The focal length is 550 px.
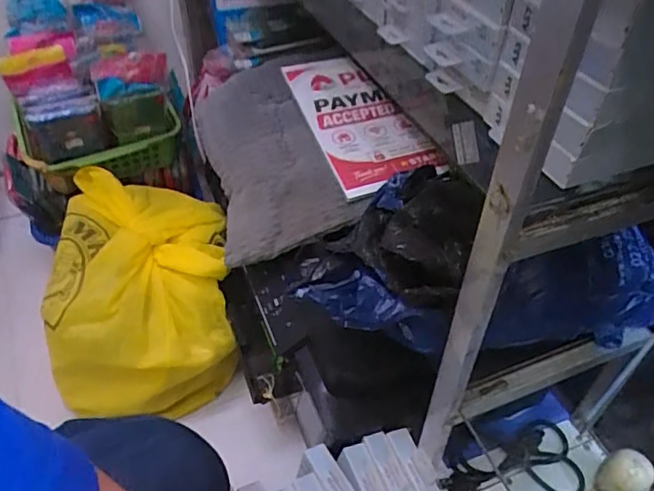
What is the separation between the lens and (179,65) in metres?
1.051

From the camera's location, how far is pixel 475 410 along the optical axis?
0.543 meters

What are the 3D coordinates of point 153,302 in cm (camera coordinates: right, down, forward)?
(-24.0, 7.9, 76.5)

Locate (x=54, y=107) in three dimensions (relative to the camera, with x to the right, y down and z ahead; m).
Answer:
(-0.436, -0.221, 0.885)

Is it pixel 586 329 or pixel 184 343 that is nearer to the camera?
pixel 586 329

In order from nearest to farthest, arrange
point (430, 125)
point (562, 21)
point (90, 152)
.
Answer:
point (562, 21), point (430, 125), point (90, 152)

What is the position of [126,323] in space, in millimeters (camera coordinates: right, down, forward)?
(-274, 107, 754)

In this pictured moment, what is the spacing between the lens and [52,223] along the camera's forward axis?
1.011 metres

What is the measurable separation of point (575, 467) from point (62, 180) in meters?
0.878

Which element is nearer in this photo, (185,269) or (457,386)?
(457,386)

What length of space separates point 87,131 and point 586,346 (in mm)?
789

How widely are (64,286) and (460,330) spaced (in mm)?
556

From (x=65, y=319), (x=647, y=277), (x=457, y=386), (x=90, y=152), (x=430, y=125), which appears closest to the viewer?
(x=457, y=386)

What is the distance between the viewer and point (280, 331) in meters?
0.698

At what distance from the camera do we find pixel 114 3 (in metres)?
1.188

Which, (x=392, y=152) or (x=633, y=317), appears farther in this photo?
(x=392, y=152)

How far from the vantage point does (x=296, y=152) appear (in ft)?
2.561

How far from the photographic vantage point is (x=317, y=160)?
2.374 feet

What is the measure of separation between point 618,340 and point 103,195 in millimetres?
750

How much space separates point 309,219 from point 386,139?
178 mm

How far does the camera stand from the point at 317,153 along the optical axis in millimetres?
750

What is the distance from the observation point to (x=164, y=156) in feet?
3.176

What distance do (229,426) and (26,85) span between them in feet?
2.100
